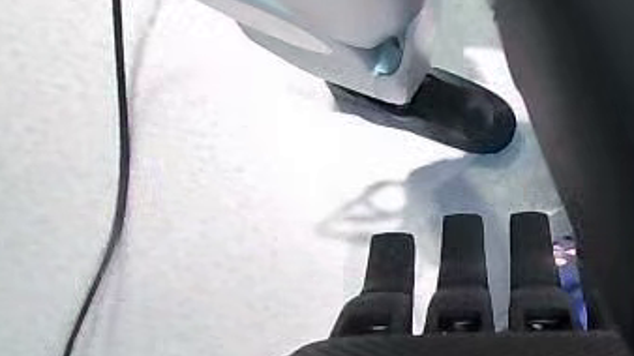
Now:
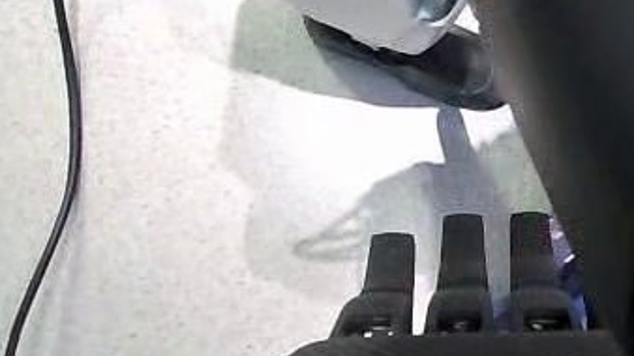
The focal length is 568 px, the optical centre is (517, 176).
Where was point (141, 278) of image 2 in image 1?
[179, 304]
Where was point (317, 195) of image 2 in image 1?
[335, 230]
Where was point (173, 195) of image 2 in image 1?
[207, 230]
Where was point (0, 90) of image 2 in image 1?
[58, 139]
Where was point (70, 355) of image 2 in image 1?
out of view
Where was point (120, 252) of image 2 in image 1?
[161, 281]
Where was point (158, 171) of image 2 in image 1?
[194, 209]
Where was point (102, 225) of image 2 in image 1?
[145, 257]
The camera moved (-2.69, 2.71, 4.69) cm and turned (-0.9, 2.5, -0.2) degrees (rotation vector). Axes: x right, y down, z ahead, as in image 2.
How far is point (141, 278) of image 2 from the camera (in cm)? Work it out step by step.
Same point in image 1: (179, 304)
Lens distortion: small
Corrected for the turn = (179, 304) rotated by (0.9, -2.5, 0.2) degrees = (145, 297)
Shift in y = 297 − 278 = 19 px
Pixels from centre = 297 − 176 = 121 px
Depth = (focal length × move down − pixels from centre × move ahead) ÷ shift = (568 × 2.71 − 121 × 4.69) ÷ 19 = (1539.28 − 567.49) ÷ 19 = 971.79 ÷ 19 = 51.1 cm
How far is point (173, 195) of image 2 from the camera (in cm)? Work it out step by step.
Same point in image 1: (207, 230)
Lens distortion: small
Corrected for the turn = (207, 230) rotated by (0.9, -2.5, 0.2) degrees = (174, 221)
Shift in y = 221 − 195 = 26 px
Pixels from centre = 221 − 176 = 45 px
Depth = (focal length × move down − pixels from centre × move ahead) ÷ shift = (568 × 2.71 − 45 × 4.69) ÷ 26 = (1539.28 − 211.05) ÷ 26 = 1328.23 ÷ 26 = 51.1 cm
